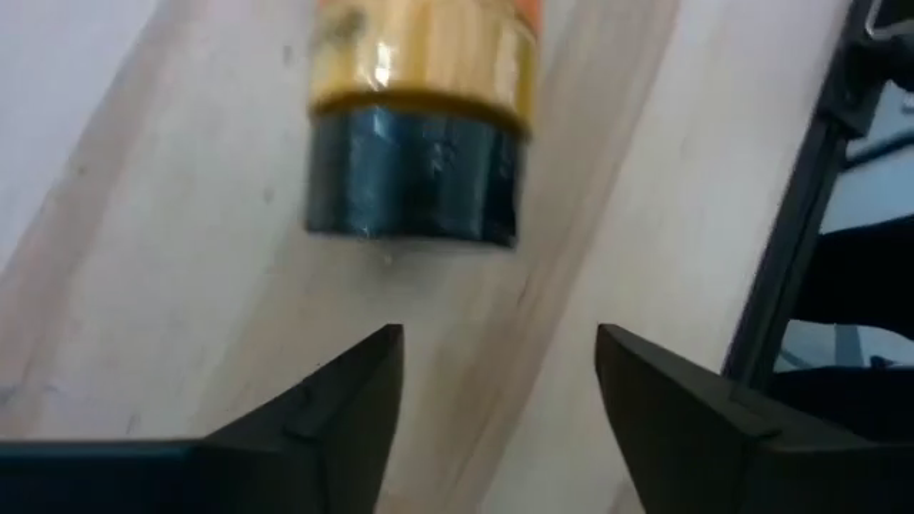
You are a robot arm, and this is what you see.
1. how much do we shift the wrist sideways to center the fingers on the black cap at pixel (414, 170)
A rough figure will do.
left: 18 millimetres
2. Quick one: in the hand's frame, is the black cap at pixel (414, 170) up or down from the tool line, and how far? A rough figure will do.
up: 43 millimetres
